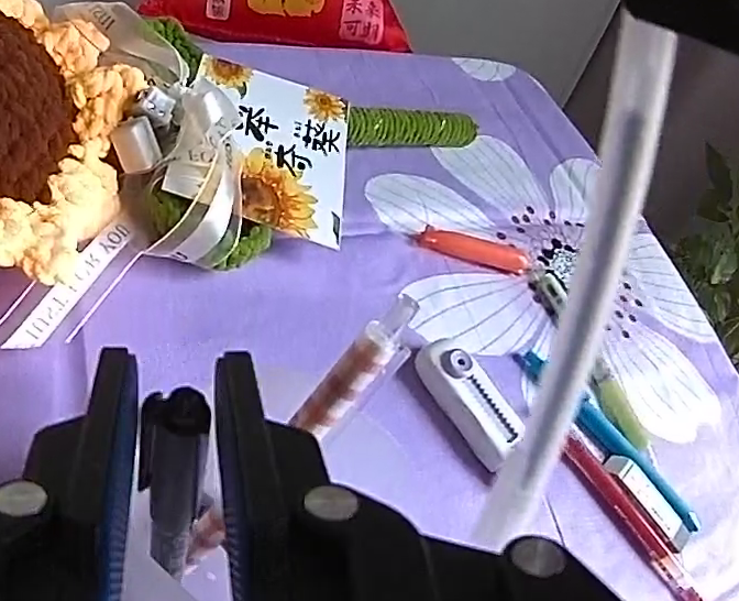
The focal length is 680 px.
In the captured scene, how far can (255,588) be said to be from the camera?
0.076 meters

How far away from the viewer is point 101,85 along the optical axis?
285 mm

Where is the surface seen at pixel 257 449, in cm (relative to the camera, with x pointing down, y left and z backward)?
(2.2, 1.5, -9.5)

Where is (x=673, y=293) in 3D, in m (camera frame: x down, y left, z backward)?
(0.002, -0.216, -0.441)

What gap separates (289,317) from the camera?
1.031ft

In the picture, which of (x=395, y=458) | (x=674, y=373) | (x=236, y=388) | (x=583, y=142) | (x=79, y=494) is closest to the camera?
(x=79, y=494)

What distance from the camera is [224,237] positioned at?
0.935ft

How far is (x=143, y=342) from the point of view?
27.6 centimetres

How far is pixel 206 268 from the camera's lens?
310mm

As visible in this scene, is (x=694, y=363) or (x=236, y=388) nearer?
(x=236, y=388)

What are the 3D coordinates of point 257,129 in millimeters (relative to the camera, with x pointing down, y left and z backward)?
(-89, 57, -340)

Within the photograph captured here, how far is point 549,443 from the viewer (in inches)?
5.01

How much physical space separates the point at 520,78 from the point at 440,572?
0.528 metres

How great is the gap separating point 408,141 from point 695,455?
263 mm

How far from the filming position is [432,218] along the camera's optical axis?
0.392 m

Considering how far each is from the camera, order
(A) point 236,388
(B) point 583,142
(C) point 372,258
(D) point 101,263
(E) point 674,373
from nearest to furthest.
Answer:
1. (A) point 236,388
2. (D) point 101,263
3. (C) point 372,258
4. (E) point 674,373
5. (B) point 583,142

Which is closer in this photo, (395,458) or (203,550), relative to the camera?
(203,550)

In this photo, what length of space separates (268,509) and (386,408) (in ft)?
0.730

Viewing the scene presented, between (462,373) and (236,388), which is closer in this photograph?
(236,388)

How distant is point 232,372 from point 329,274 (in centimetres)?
22.4

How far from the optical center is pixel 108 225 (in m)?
0.278

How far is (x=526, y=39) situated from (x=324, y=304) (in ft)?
2.189

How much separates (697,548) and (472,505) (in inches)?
5.77
